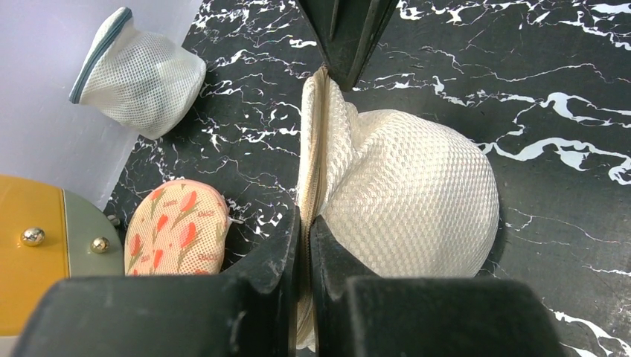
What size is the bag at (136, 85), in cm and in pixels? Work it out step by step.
Physical span ~ 13.9 cm
Endpoints: (119, 122), (160, 35)
Span in the image = sqrt((160 - 119)**2 + (122 - 35)**2) = 96 px
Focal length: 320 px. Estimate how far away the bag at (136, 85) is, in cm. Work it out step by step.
Depth = focal length * physical span / span in the image = 320 * 13.9 / 96 = 46.3 cm
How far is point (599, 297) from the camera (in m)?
0.215
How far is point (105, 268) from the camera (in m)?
0.435
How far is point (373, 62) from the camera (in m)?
0.367
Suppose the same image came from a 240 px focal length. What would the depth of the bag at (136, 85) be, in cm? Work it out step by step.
Depth = focal length * physical span / span in the image = 240 * 13.9 / 96 = 34.8 cm
